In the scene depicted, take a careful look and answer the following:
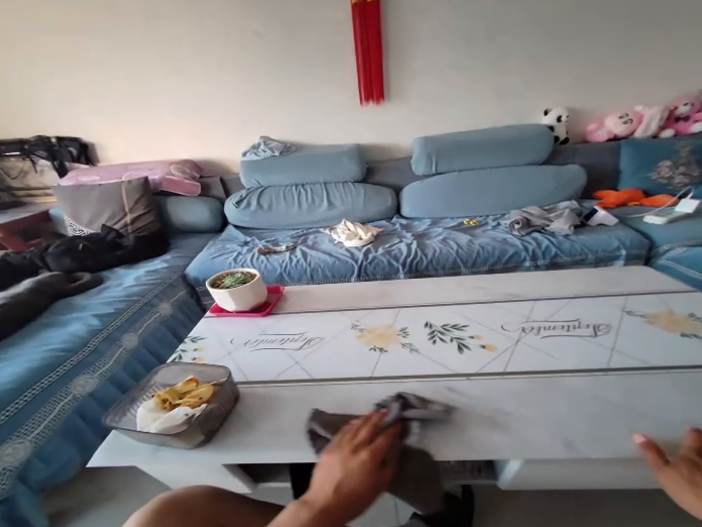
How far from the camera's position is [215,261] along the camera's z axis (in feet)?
4.32

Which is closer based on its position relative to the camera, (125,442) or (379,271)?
(125,442)

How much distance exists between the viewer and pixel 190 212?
164.7 cm

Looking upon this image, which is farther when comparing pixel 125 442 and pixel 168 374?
pixel 168 374

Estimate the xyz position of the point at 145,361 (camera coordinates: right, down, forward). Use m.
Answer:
(-0.667, 0.424, 0.973)

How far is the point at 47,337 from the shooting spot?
0.88 metres

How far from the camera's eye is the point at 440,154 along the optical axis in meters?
1.59

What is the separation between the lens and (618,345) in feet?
1.93

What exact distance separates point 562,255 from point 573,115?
3.376 feet

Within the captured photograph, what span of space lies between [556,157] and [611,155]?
9.34 inches

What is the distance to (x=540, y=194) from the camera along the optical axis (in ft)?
5.60

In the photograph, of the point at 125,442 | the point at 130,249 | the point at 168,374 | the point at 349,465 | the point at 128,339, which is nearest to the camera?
the point at 349,465

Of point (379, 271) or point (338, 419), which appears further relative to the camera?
point (379, 271)

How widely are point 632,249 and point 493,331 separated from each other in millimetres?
950

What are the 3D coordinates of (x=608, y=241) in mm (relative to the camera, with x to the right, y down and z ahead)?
(963, -103, 1200)

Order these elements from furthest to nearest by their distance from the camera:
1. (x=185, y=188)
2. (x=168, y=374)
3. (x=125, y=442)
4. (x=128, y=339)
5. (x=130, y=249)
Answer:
1. (x=185, y=188)
2. (x=130, y=249)
3. (x=128, y=339)
4. (x=168, y=374)
5. (x=125, y=442)

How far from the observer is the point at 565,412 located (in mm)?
447

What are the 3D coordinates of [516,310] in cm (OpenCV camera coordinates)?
(39.3, 15.0, 73.5)

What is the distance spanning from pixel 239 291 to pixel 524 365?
646 millimetres

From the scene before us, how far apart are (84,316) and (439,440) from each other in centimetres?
112.8

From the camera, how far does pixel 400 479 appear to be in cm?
38.0

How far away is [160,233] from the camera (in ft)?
5.08

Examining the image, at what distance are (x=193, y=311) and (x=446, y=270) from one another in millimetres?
1039
